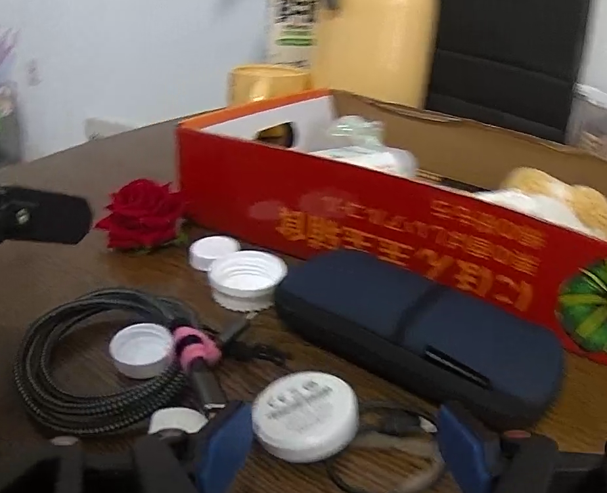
1. Compared to pixel (250, 213), how much farther from the lens is pixel (306, 141)? In millimeters, please. Format: JSON
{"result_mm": 144}
2. Depth estimate for pixel (577, 38), please. In millimeters, please. Format: JSON
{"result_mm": 474}
3. By what amount is pixel (145, 214) deeper than pixel (286, 281)? In millimeters, please. Format: JSON
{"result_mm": 58}
4. Give the depth of pixel (460, 310) relative to the camera. In millimeters, please. Format: JSON
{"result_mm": 215}
